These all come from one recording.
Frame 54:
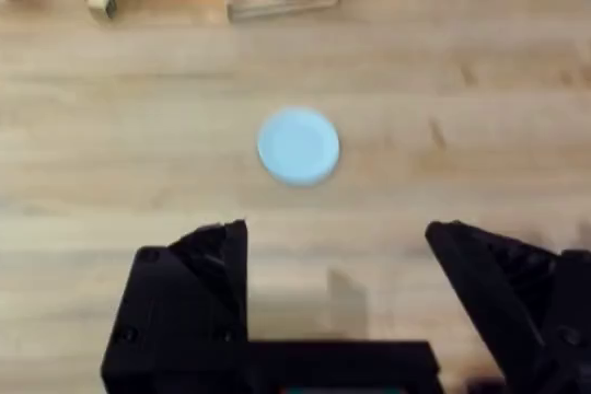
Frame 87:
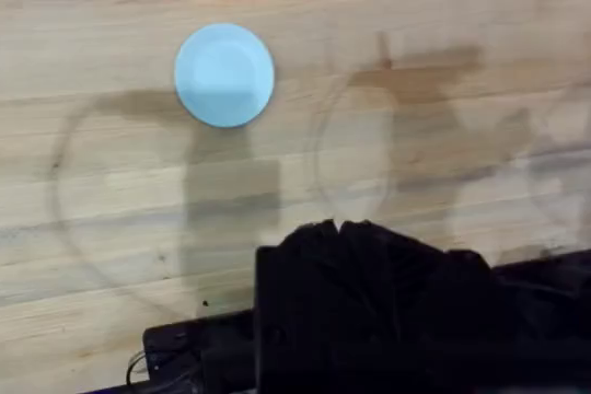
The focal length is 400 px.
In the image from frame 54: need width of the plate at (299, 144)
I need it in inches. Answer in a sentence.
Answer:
To fit around the plate at (299, 144), the fingers should spread 4.6 inches.
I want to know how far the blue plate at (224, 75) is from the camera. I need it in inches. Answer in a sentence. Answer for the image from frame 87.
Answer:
Along the camera's viewing axis, the blue plate at (224, 75) is 18.3 inches out.
